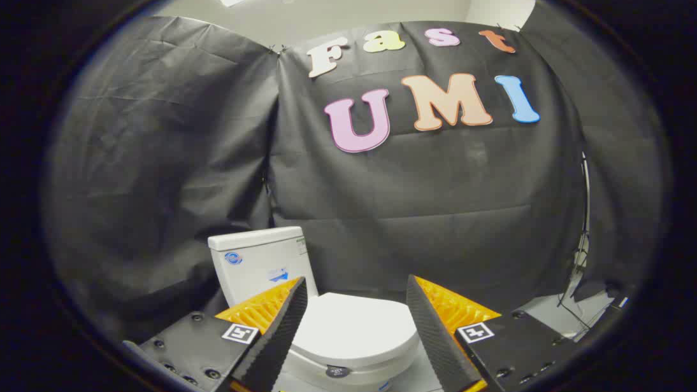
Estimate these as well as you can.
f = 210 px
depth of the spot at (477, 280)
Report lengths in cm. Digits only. 63.7
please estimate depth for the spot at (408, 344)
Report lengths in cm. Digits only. 32.3
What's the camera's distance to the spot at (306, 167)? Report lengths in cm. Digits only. 94.9
